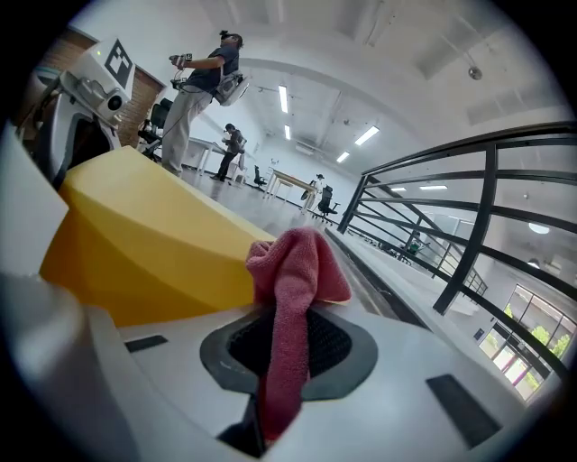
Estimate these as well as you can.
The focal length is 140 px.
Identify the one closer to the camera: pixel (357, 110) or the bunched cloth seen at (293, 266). The bunched cloth seen at (293, 266)
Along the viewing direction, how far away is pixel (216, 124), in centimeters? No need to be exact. 296 centimeters
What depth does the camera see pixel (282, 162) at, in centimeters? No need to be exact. 550 centimeters
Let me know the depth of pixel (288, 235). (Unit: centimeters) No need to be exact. 10 centimeters
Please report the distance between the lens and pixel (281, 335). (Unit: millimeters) 71 millimeters
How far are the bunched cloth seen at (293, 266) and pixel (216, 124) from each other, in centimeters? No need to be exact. 469 centimeters
